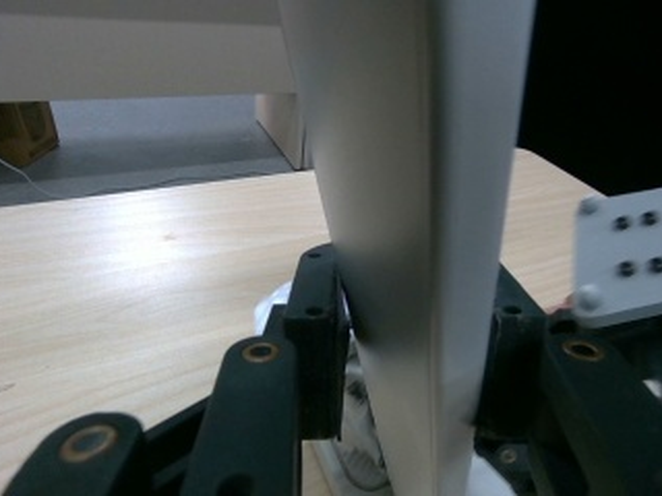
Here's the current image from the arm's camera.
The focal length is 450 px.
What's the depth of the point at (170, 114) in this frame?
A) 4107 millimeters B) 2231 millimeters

B

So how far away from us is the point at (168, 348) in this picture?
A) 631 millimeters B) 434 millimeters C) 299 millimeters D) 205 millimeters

C

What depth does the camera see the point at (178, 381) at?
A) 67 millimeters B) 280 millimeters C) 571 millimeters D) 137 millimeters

B

